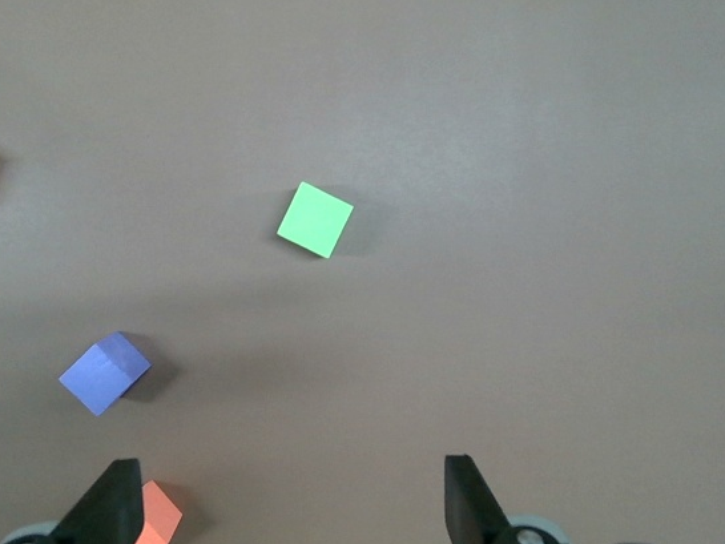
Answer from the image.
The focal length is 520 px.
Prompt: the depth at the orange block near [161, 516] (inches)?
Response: about 23.2 inches

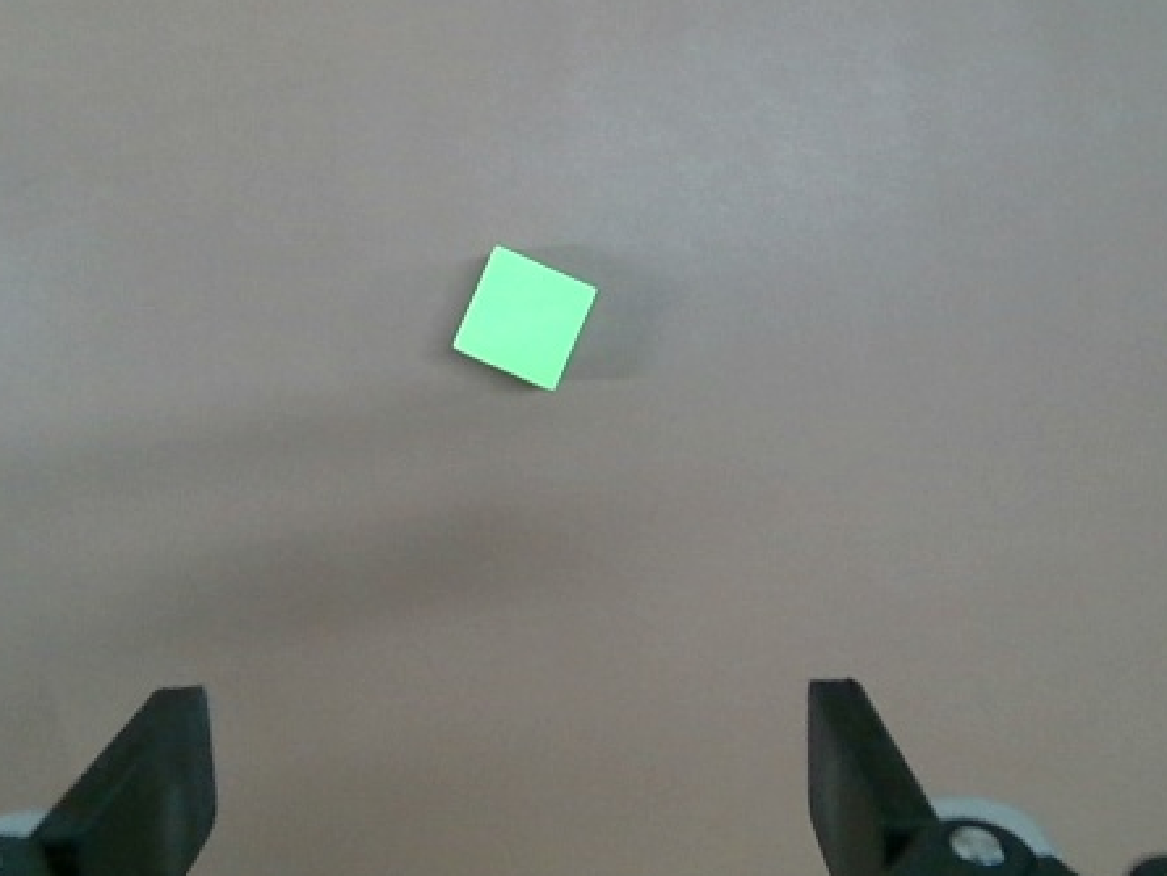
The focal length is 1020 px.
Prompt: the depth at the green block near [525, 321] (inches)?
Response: about 21.5 inches

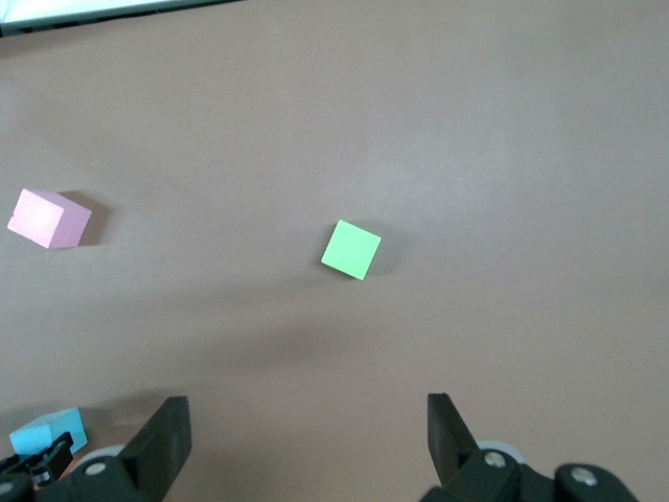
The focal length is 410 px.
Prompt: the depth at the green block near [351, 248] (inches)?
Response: about 20.7 inches

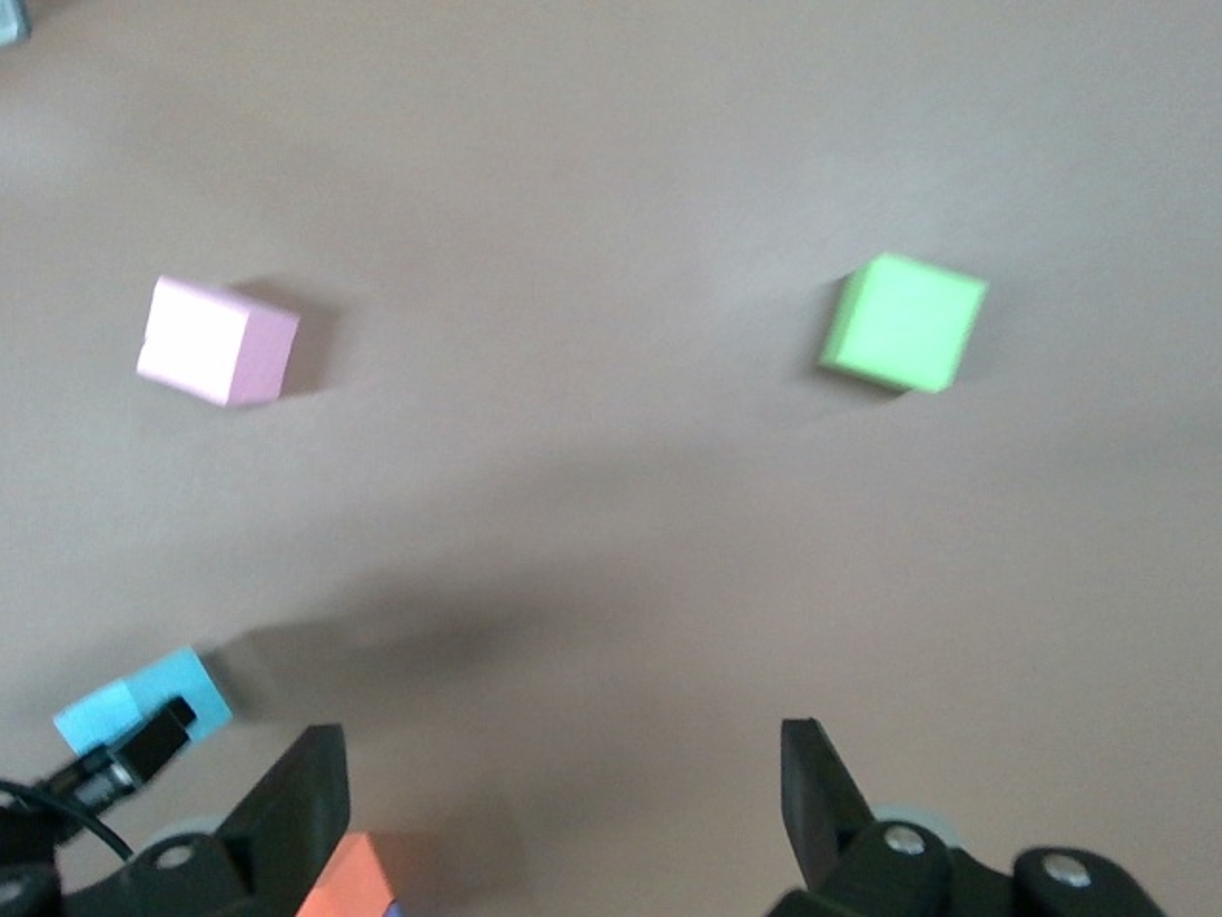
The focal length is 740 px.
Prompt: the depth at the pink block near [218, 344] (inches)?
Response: about 17.4 inches

